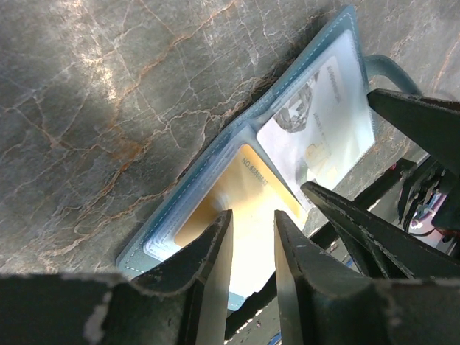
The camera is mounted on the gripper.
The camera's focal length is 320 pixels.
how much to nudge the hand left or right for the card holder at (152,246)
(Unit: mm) Probably 43 mm left.
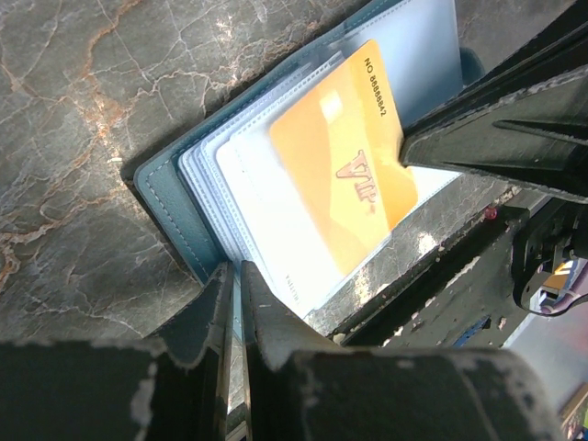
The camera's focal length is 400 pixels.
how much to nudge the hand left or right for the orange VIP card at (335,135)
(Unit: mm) Probably 38 mm right.
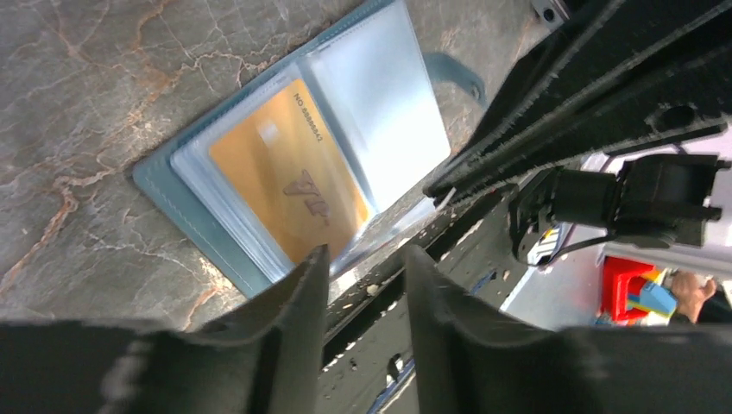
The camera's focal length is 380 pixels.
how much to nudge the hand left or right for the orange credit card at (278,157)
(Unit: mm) Probably 39 mm left.
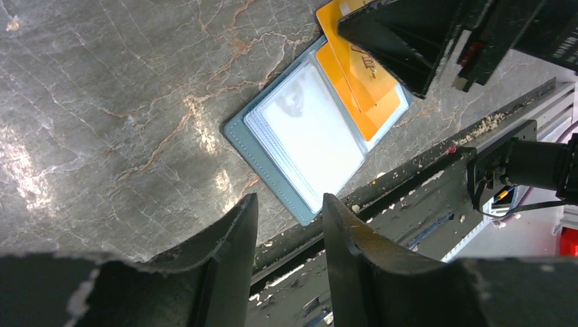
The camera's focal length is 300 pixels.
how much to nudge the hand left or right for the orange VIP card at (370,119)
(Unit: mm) Probably 66 mm right.
